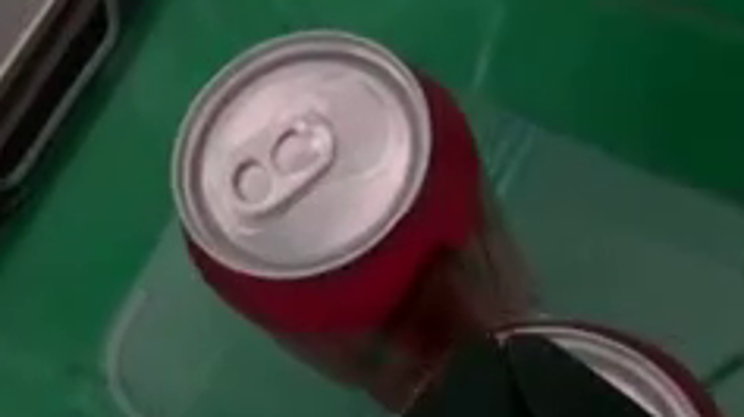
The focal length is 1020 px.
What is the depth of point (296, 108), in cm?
19.7
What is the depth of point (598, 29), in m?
0.342
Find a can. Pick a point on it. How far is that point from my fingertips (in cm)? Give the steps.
Where the fingertips would meet: pixel (490, 387), depth ≈ 11.0 cm
Can: pixel (350, 249), depth ≈ 18.5 cm
Ahead = object depth - fingertip depth = 18.5 - 11.0 = 7.5 cm
Right of the fingertips ≈ -1.9 cm
Down from the fingertips ≈ -1.2 cm
Straight-line distance = √(ahead² + right² + down²) = √(7.5² + (-1.9)² + (-1.2)²) = 7.8 cm
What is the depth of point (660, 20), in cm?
33.8
